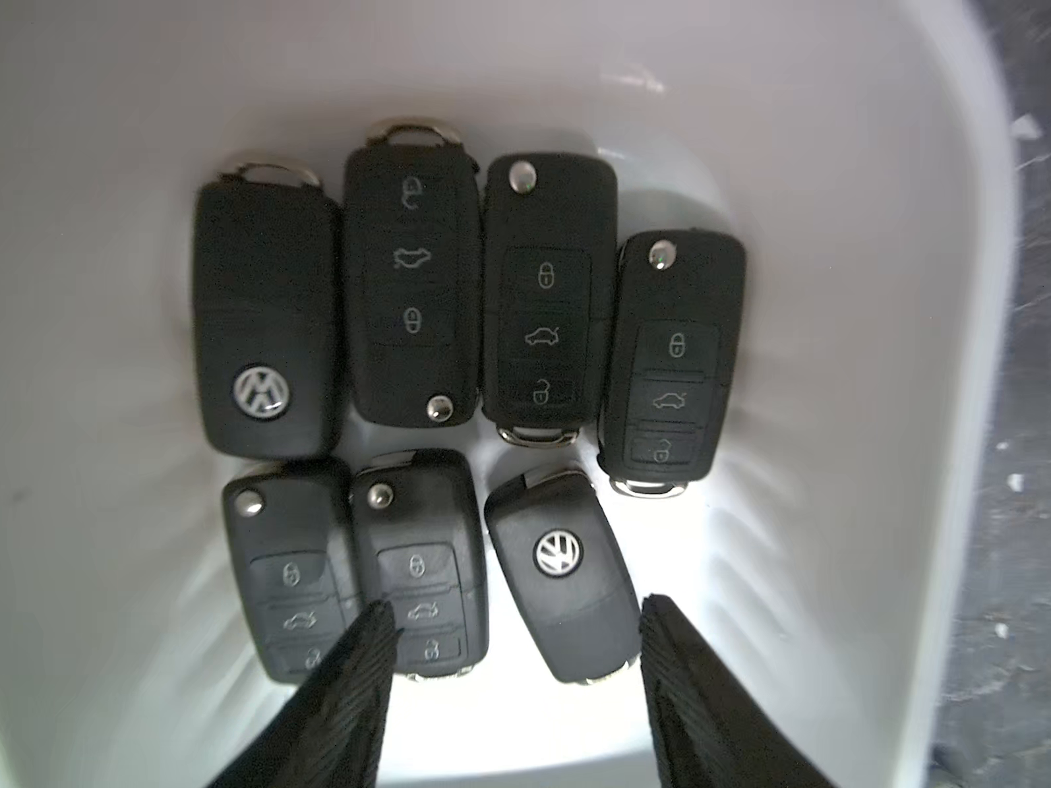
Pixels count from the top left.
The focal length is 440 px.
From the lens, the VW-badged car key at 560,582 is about 12.2 cm away.
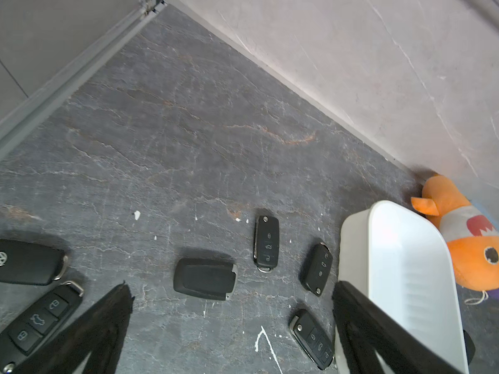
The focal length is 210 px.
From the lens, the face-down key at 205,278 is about 24.2 cm away.
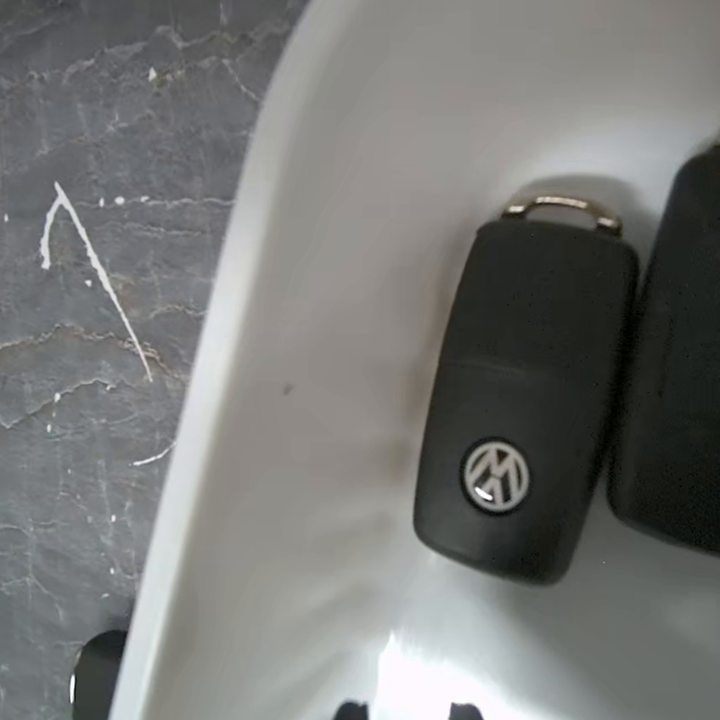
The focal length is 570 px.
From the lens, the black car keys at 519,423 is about 10.4 cm away.
